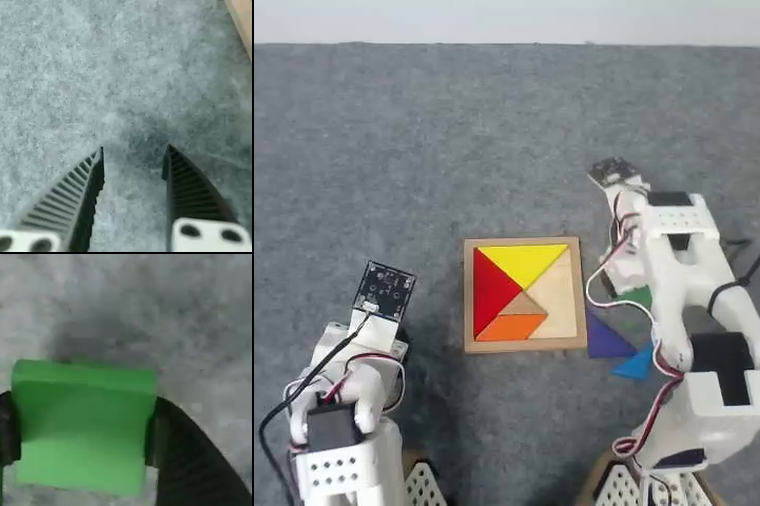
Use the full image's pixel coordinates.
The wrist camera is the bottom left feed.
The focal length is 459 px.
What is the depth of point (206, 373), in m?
0.133
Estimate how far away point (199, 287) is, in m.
0.122
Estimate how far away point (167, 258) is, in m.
0.119
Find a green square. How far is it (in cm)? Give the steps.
Location: (83, 425)
Edge pixels: (19, 423), (146, 433)
Apparent size = √((146 − 19)² + (433 − 423)²) = 127 px
Actual size ≈ 3.4 cm
Depth = focal length × actual size / apparent size = 459 × 3.4 / 127 = 12.3 cm
